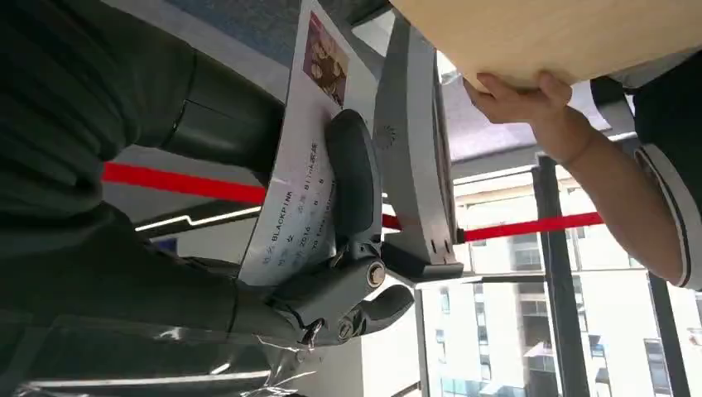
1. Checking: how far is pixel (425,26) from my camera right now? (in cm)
about 36.2 centimeters
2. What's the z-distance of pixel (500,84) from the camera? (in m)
about 0.474 meters
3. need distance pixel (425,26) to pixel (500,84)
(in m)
about 0.168 meters
